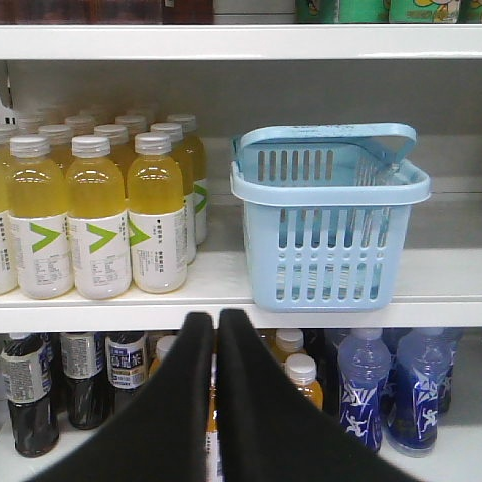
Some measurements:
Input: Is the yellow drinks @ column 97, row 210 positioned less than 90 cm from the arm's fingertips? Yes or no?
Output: Yes.
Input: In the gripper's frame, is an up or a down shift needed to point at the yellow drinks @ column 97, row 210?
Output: Down.
